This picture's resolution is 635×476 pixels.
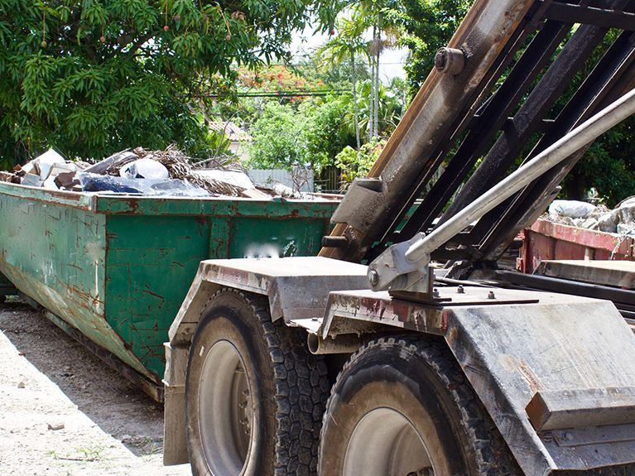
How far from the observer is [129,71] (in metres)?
13.1

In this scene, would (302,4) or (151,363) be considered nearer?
(151,363)

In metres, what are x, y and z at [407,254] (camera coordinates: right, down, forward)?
(0.27, 0.05, 2.57)

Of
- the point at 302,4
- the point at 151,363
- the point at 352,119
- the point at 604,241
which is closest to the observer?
the point at 151,363

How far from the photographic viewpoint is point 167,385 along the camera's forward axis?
171 inches

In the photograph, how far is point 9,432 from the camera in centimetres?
524

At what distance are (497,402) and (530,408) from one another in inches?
3.9

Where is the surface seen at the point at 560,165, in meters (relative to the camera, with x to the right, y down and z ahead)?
(1.02, -0.30, 3.56)

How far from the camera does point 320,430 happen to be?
322 centimetres

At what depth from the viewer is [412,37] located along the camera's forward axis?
77.6 ft

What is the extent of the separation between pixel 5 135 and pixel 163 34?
3.81m

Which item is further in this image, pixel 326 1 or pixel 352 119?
pixel 352 119

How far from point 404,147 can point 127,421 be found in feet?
10.2

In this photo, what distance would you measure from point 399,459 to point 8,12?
11854 millimetres

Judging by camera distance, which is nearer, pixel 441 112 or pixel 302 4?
pixel 441 112

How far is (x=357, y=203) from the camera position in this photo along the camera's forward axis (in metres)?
3.72

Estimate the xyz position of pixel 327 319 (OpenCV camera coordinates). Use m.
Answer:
(0.04, 0.29, 2.99)

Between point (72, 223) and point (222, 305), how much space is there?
7.62 feet

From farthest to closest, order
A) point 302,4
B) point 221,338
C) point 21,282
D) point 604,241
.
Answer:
1. point 302,4
2. point 21,282
3. point 604,241
4. point 221,338

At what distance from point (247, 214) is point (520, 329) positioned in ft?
10.8

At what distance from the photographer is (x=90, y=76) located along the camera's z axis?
1262 cm

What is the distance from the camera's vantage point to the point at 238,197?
6.38 meters

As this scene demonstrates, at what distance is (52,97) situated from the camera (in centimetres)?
1249
